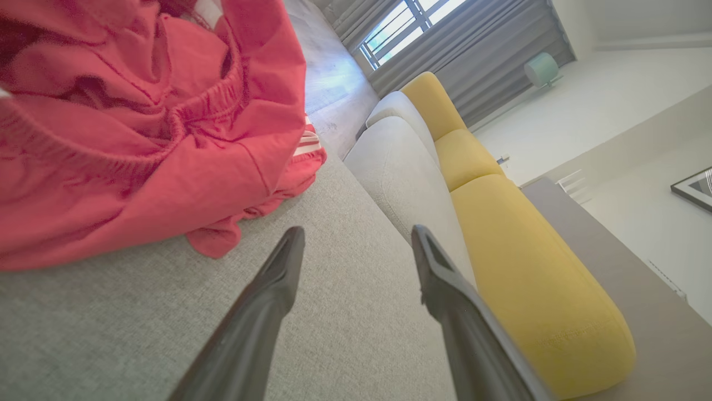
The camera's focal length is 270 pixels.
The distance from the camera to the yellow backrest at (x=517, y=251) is 39.6 inches.
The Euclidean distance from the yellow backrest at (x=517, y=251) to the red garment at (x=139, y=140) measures 45.0 inches.
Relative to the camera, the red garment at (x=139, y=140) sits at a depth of 4.9 inches.
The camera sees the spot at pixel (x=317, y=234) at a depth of 10.2 inches.
